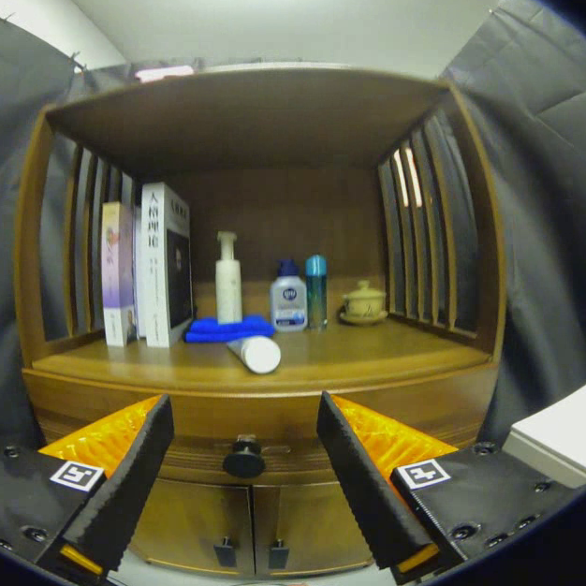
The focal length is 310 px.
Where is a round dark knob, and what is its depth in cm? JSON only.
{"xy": [241, 461], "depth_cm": 21.8}
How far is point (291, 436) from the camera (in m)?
0.25
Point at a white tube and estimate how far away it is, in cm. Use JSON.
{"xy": [257, 349], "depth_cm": 29.1}
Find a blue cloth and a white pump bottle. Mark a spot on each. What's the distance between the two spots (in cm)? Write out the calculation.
Blue cloth: at (208, 330), depth ~ 44.5 cm
White pump bottle: at (228, 291), depth ~ 50.5 cm
Offset in the image plane ~ 7.0 cm
Depth offset = 50.5 - 44.5 = 6.0 cm
Distance = sqrt(offset in the image plane**2 + depth offset**2) = sqrt(7.0**2 + 6.0**2) = 9.2 cm
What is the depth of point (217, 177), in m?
0.61
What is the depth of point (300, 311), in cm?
49.4
